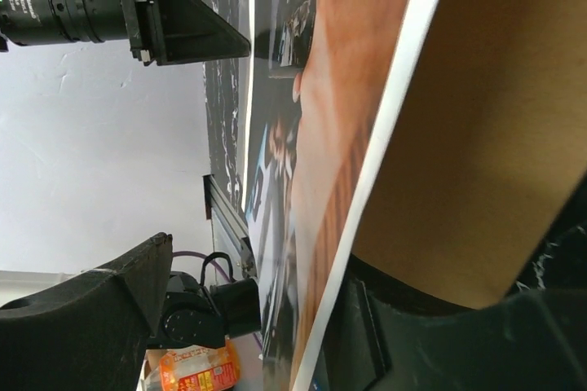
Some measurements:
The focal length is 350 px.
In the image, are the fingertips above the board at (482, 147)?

No.

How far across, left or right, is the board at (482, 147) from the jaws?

Right by 0.094 metres.

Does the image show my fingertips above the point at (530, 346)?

Yes.

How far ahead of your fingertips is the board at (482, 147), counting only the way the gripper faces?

About 0.018 metres.

